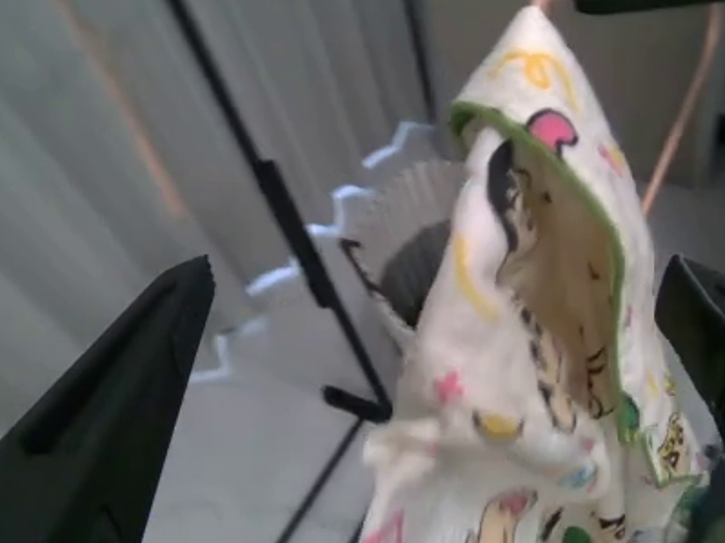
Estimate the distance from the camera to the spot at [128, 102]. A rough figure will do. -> roughly 1.3 m
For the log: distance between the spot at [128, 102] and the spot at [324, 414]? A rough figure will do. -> roughly 0.8 m
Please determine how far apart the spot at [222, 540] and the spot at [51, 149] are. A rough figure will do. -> roughly 0.9 m
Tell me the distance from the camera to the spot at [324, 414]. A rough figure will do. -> roughly 1.4 m
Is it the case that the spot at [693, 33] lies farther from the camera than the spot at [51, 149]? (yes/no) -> yes
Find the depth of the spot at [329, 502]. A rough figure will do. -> roughly 1.3 m
